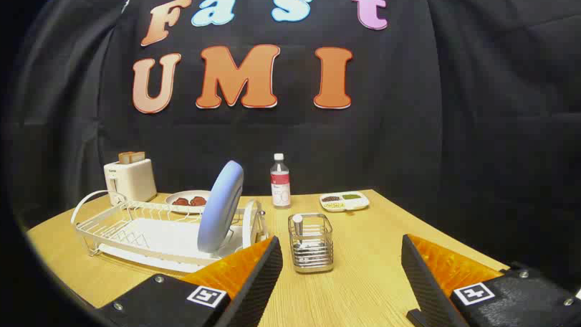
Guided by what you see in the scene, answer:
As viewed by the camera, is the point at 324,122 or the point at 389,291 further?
the point at 324,122

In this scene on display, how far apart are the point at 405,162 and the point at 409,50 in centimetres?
56.9

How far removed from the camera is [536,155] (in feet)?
1.39

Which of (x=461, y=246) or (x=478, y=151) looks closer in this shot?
(x=461, y=246)

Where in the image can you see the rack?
[119, 227]

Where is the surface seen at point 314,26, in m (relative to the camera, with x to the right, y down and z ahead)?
(0.074, -0.656, 0.831)

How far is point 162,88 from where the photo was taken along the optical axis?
893mm

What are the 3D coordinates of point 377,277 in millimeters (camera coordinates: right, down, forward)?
(123, 207, 307)

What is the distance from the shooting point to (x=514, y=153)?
20.11 inches

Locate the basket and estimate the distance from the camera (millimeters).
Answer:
(311, 243), 358 millimeters

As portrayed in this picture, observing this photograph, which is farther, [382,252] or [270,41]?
[270,41]

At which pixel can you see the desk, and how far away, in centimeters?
(341, 306), 25.1 centimeters

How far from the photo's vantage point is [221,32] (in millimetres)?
850

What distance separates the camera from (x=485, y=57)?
1.813 feet

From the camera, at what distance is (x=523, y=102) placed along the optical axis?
44.6 centimetres

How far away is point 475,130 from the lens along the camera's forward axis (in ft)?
2.20

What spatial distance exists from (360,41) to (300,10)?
31.8cm

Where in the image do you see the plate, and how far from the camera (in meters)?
(220, 208), 0.326 meters

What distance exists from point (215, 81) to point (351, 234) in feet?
2.66

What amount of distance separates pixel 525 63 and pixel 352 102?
0.70 m

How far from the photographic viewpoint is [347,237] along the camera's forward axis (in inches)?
18.94
